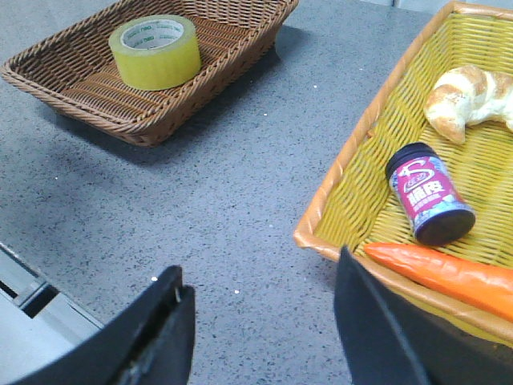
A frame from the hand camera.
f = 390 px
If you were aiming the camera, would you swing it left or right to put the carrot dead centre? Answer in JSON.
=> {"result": "right"}
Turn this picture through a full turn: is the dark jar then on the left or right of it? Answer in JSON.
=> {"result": "right"}
